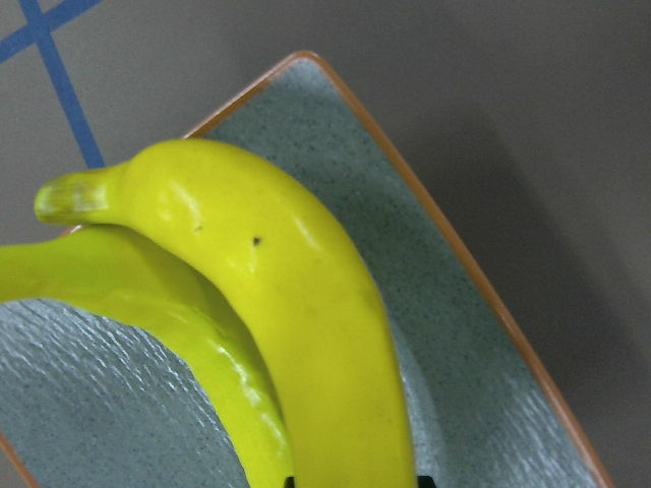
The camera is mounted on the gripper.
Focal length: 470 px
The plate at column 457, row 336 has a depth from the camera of 16.1 centimeters.
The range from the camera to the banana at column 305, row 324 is 10.9 centimeters.
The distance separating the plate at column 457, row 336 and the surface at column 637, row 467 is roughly 12.8 centimeters.
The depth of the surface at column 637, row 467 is 21.1 centimeters.
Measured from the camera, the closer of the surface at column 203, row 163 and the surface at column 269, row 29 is the surface at column 203, row 163.
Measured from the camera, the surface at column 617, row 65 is 19.1 centimeters away.
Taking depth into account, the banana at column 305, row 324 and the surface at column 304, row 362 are 0.9 centimeters apart.
